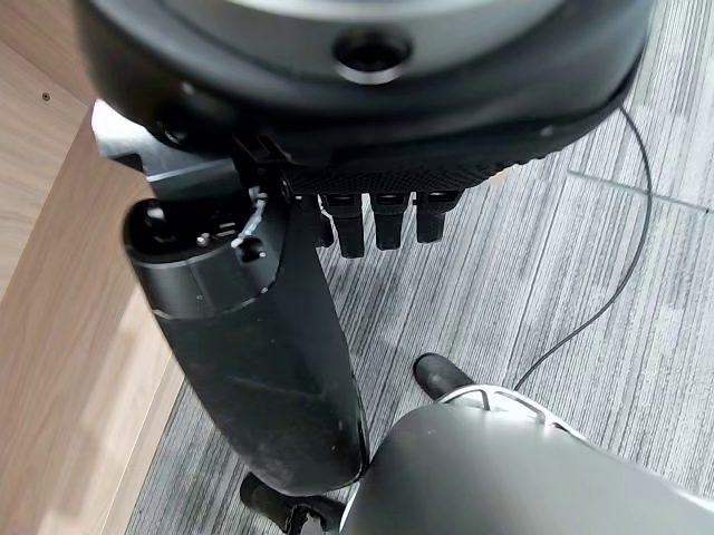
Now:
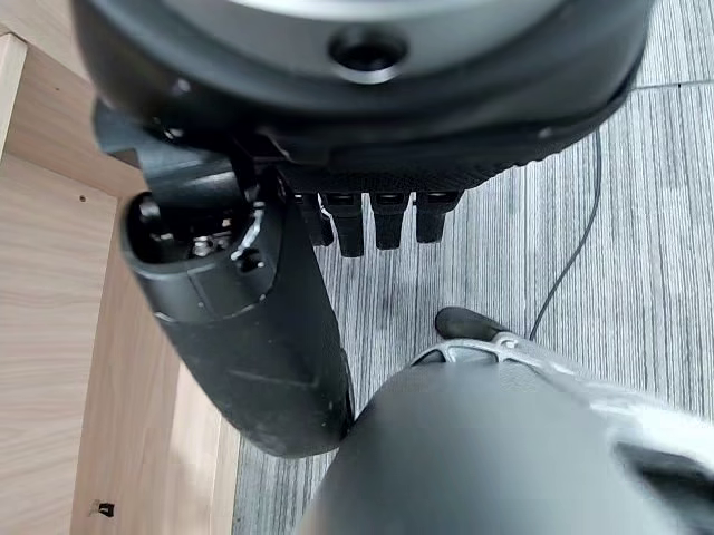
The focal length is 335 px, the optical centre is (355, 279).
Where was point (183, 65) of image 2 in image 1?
on the gripper
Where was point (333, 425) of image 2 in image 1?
on the gripper
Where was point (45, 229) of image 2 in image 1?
out of view
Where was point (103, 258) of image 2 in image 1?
[55, 172]
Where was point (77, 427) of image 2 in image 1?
out of view
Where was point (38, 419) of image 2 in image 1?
out of view
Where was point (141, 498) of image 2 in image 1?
[29, 472]
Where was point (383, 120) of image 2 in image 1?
on the gripper
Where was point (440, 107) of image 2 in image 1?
on the gripper
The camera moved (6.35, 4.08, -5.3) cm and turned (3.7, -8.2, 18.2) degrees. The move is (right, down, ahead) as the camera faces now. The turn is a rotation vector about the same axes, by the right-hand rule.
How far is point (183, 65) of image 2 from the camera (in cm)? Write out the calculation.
Same point in image 1: it moves with the camera, so can't triangulate
Depth by eye ≈ 4.1 cm
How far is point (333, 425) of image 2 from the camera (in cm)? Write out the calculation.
Same point in image 1: it moves with the camera, so can't triangulate
Depth by eye ≈ 8.9 cm
